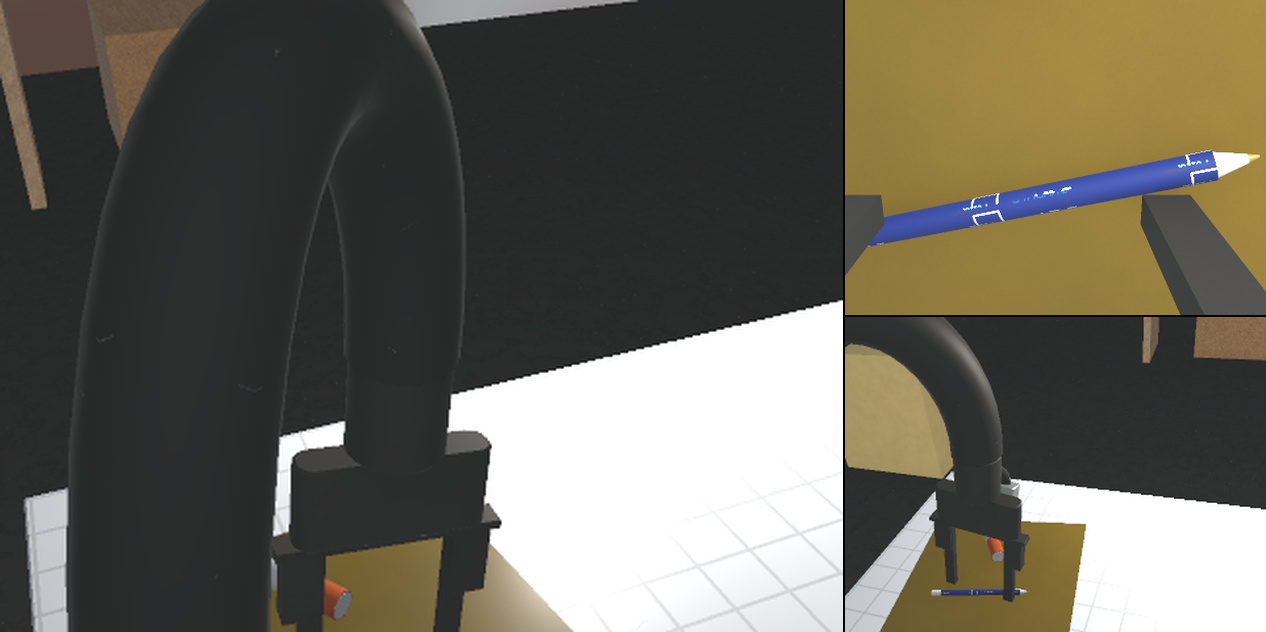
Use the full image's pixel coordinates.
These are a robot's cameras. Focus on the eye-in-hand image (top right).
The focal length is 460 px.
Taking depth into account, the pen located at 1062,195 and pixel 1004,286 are 4 cm apart.
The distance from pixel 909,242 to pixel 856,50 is 6 cm.
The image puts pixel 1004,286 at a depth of 15 cm.
